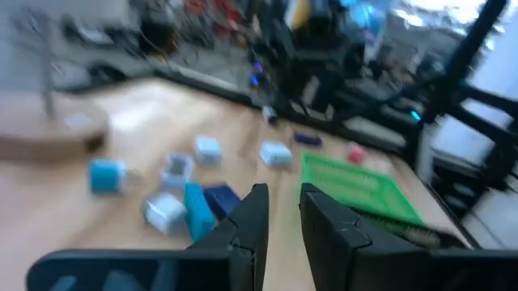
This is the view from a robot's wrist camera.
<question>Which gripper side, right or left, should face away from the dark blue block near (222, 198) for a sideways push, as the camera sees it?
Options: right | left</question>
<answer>right</answer>
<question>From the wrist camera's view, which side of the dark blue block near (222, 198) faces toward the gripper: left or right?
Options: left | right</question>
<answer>right</answer>
